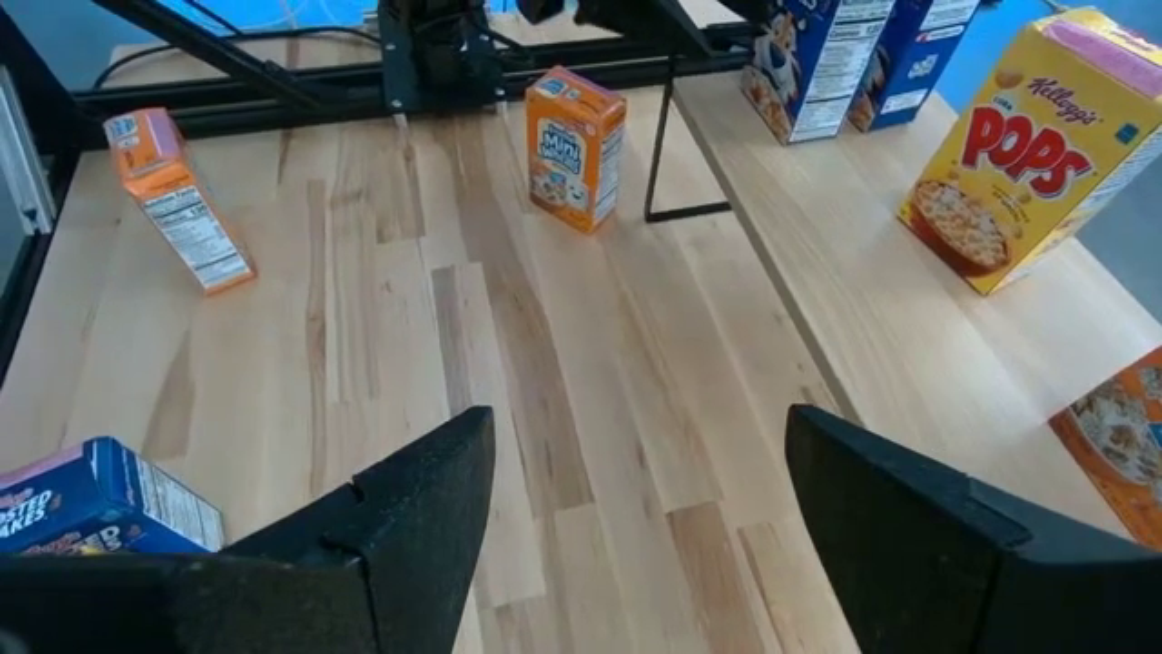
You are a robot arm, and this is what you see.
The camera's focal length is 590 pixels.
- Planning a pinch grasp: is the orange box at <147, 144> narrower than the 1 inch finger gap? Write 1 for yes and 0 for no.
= 0
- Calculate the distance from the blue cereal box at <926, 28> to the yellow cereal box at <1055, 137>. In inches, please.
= 4.7
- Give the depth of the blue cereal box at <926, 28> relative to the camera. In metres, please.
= 0.346
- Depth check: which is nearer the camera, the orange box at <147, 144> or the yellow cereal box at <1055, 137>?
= yellow cereal box
